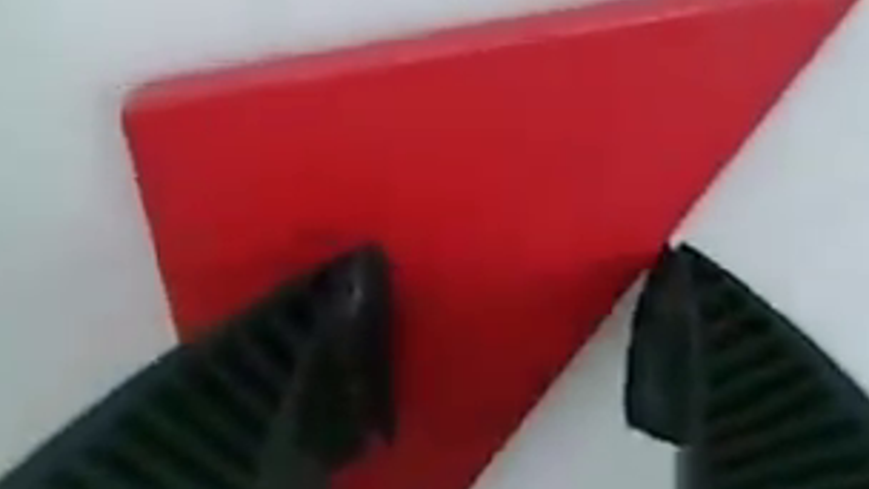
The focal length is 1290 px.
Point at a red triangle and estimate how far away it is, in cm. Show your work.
Position in the image: (521, 158)
Edges: (237, 69), (582, 344)
Size in the image = sqrt((582 - 237)^2 + (344 - 69)^2) = 441 px
Real size: about 4.2 cm
Depth = focal length * real size / size in the image = 1290 * 4.2 / 441 = 12.3 cm
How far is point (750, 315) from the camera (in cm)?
10.8
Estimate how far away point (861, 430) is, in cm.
9.5
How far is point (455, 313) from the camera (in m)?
0.12
